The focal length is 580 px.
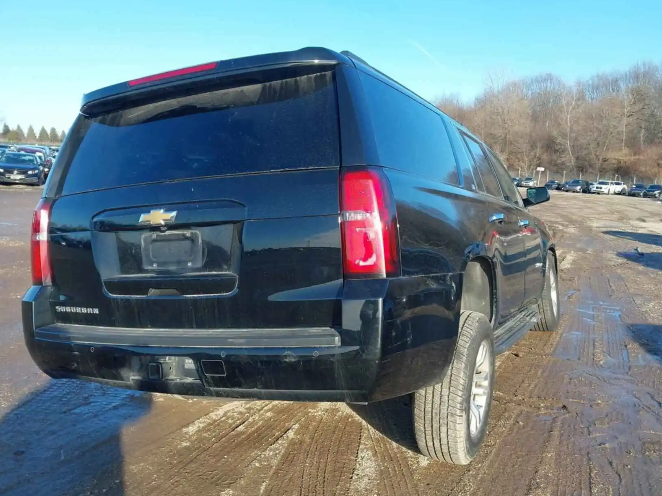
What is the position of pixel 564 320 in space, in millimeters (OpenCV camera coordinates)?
(2706, 846, 6725)

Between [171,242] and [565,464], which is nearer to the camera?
[171,242]

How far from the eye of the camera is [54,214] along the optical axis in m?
3.06

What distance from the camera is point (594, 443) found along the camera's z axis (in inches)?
137

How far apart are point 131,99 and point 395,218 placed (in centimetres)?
157

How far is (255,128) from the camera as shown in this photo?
2746 mm

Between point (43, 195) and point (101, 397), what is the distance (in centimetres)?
170

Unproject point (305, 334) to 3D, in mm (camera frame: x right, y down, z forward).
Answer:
(-107, 367, 2449)

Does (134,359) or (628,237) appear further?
(628,237)

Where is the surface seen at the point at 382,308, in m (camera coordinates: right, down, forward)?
(0.21, 0.25, 2.38)

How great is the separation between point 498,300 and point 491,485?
1206mm

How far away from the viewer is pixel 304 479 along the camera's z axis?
3.04m

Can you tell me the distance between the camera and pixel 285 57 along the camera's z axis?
2711 millimetres

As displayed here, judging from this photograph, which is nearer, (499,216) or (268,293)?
(268,293)

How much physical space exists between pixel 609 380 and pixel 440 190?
258 cm

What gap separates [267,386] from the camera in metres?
2.51

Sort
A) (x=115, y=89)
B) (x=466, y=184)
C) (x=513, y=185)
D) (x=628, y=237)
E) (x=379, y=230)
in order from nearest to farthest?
(x=379, y=230), (x=115, y=89), (x=466, y=184), (x=513, y=185), (x=628, y=237)

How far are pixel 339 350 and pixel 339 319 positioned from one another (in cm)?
13

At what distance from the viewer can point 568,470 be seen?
10.3 feet

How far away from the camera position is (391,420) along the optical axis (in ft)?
12.5

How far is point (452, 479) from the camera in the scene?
120 inches

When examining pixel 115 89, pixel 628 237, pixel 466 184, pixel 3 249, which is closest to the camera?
pixel 115 89

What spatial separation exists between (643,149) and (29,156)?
77551mm
